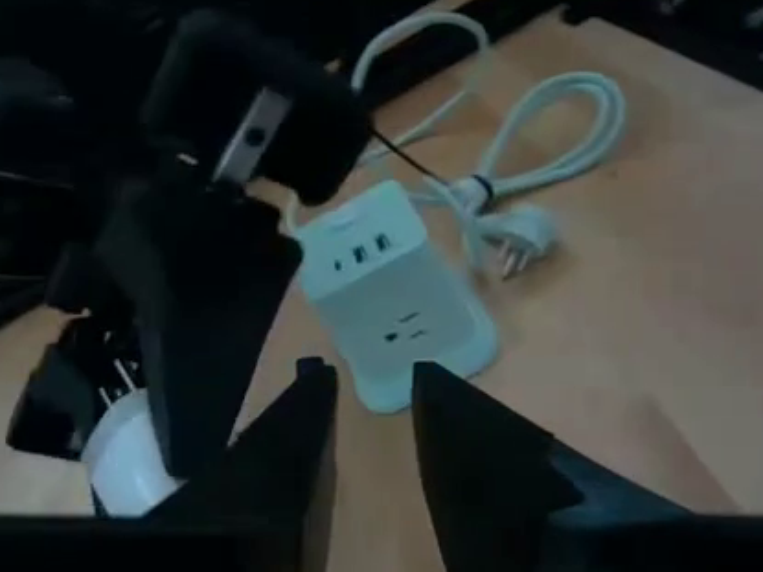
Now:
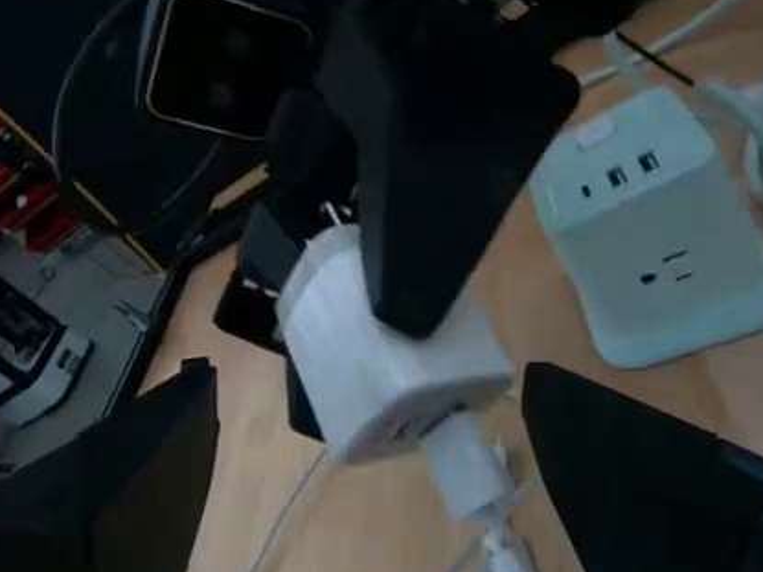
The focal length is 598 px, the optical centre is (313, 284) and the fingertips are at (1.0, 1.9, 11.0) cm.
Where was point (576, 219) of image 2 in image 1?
[332, 289]
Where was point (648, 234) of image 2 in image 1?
[387, 300]
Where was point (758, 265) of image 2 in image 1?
[468, 322]
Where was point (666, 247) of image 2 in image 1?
[402, 310]
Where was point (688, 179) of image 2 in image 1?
[410, 256]
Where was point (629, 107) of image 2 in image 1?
[370, 196]
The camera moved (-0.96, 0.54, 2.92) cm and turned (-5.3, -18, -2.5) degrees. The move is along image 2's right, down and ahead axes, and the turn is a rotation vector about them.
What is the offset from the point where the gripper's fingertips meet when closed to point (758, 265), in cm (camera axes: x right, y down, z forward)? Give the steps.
Match in image 1: (468, 322)
Lens distortion: too large to triangulate
Estimated depth: about 24.1 cm
Right of the camera: about 18.2 cm
Down from the camera: about -0.7 cm
Offset = (right, down, depth) - fingertips = (18.2, -0.7, 24.1) - (1.0, 1.9, 11.0) = (17.2, -2.6, 13.1) cm
Between the fingers? no
